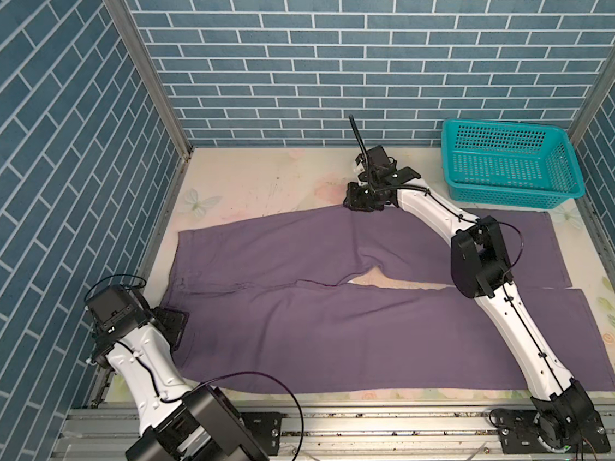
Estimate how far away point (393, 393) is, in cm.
80.0
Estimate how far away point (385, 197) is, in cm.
84.9
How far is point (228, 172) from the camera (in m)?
1.179
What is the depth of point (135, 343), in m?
0.532
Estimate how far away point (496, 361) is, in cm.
84.1
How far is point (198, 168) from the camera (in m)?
1.190
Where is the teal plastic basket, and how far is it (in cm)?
(496, 166), 119.2 cm
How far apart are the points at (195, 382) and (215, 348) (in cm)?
7.1
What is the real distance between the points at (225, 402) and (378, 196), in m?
0.471
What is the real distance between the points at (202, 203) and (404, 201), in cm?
59.1
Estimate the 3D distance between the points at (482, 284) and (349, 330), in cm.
33.3
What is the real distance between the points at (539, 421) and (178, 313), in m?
0.666
